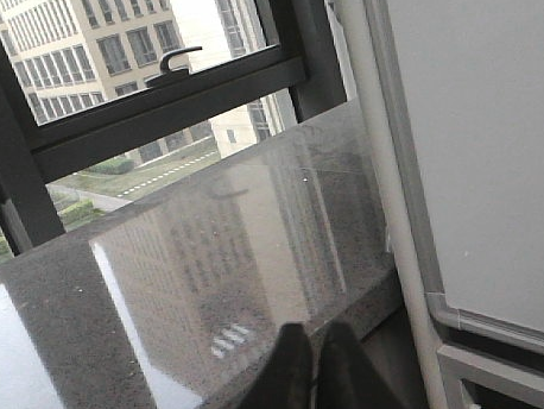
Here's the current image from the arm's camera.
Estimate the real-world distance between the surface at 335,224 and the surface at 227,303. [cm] Close to 16.0 cm.
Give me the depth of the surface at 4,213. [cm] The depth is 104.9 cm.
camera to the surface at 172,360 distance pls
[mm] Around 486 mm.
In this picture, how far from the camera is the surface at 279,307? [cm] Looks like 51.4 cm.
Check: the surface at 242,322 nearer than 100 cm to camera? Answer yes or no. Yes.
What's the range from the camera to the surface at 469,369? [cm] That's 45.6 cm.
